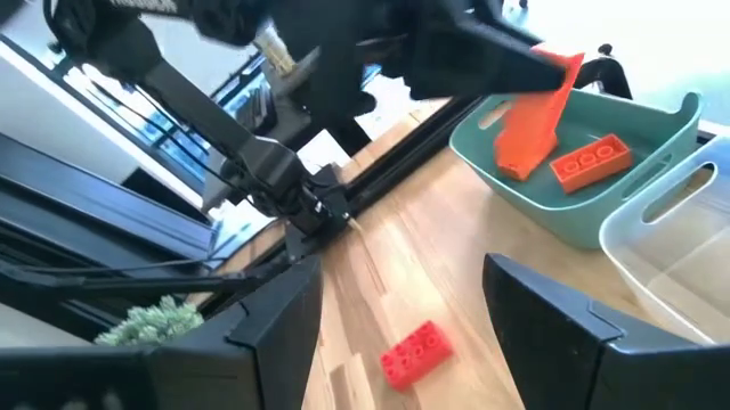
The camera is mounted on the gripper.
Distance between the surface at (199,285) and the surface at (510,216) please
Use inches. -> Straight line: 18.3in.
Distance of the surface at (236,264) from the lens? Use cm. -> Around 70.0cm.
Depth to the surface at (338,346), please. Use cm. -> About 43.2cm.
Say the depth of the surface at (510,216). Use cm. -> Estimated at 40.5cm.
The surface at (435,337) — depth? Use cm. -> Approximately 33.9cm.
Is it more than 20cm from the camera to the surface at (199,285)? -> Yes.
